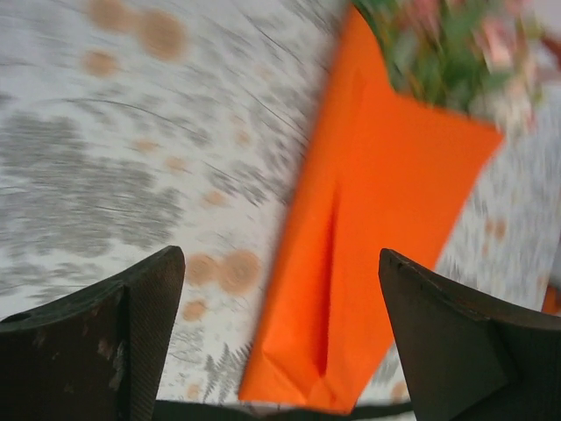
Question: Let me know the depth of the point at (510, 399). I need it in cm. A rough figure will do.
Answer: The point at (510, 399) sits about 6 cm away.

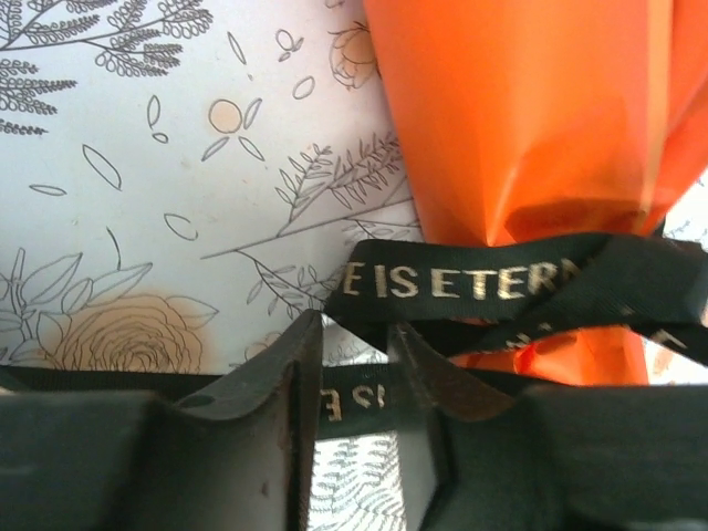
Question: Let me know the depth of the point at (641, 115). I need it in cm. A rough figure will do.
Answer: The point at (641, 115) sits about 11 cm away.

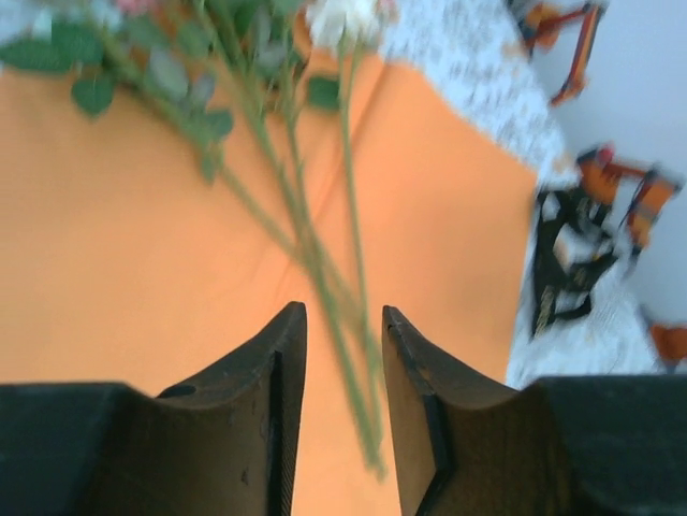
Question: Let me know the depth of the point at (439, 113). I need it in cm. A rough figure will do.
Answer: The point at (439, 113) sits about 55 cm away.

